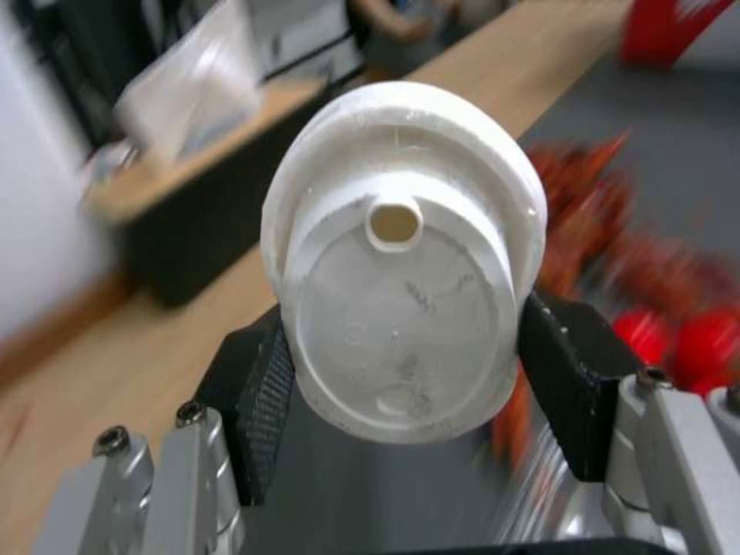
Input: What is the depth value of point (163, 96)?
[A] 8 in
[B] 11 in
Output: B
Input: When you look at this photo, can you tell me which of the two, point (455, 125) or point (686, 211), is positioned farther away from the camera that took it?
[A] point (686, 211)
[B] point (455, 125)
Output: A
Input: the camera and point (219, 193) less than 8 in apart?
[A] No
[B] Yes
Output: A
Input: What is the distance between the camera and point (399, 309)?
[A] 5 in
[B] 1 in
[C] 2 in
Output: A
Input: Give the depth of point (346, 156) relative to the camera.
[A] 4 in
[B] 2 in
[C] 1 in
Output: A
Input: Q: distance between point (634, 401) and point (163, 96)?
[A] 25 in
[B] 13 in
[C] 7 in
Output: B
